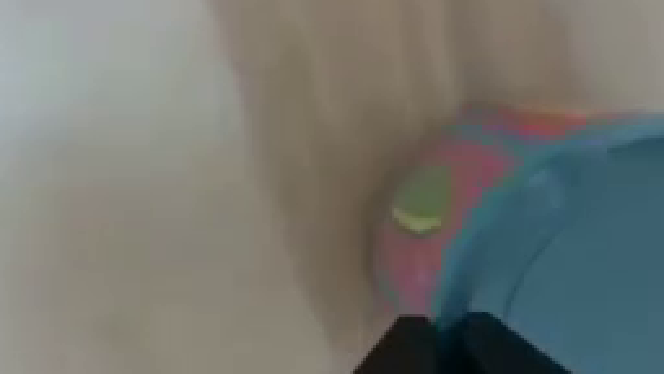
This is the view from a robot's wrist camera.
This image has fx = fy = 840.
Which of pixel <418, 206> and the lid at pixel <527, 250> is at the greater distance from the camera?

pixel <418, 206>

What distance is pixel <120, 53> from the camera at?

156 millimeters

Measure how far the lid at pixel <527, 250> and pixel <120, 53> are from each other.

83 millimeters

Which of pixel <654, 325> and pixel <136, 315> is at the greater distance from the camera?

pixel <136, 315>

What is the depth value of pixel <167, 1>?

156 millimeters

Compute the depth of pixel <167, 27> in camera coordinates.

157 millimeters

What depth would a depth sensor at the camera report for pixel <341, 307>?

168 millimeters

